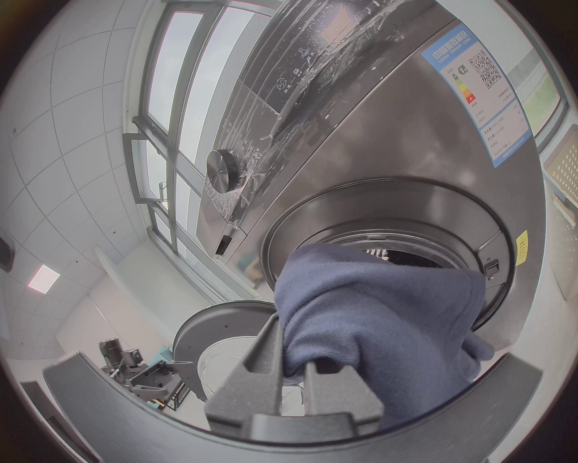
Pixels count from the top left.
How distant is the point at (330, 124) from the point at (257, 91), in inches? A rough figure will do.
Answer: 3 in
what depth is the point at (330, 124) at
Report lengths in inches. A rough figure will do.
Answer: 5 in
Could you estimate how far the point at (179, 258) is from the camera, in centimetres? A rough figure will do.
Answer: 327 cm
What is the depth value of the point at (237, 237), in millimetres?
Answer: 284 mm
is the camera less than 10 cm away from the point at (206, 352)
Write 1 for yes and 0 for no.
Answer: 0
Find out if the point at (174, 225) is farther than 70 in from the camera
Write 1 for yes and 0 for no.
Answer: 1
